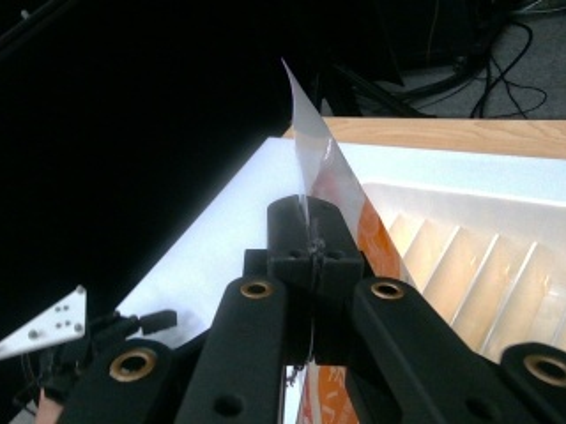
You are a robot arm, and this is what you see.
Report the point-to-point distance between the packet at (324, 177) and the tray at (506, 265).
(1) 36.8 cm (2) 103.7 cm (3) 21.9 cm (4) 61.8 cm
(3)

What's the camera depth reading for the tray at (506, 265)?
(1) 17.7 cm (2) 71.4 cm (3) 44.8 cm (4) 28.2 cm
(4)

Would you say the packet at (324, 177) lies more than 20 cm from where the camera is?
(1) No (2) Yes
(1)

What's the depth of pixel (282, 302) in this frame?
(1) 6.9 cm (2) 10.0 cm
(1)

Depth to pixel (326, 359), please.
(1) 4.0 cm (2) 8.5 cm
(2)

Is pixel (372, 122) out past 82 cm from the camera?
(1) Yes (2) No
(2)

